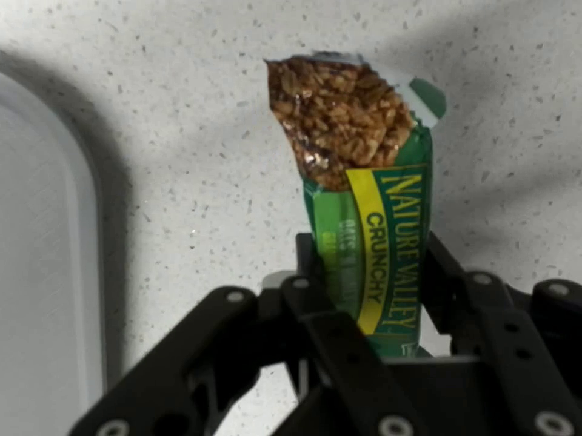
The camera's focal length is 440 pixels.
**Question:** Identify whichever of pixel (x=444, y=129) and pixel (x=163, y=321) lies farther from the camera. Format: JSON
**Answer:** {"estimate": "pixel (x=163, y=321)"}

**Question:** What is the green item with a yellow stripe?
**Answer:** A Nature Valley granola bar

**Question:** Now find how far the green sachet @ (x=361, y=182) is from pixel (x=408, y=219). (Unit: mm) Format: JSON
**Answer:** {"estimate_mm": 20}

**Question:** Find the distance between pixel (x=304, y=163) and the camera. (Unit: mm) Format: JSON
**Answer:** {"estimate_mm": 141}

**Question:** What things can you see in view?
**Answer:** I can see a green-wrapped granola bar, black gripper fingers, a speckled pale surface and part of a grey object with a rounded corner.

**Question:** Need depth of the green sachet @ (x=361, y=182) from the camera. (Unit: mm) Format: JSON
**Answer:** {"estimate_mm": 138}

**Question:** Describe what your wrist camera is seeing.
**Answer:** A Nature Valley Crunchy granola bar in a green wrapper is between the black fingers of my gripper. Below is a pale speckled surface with soft shadows across it. On the left is part of a light grey object with a rounded corner, possibly a tray or a lid.

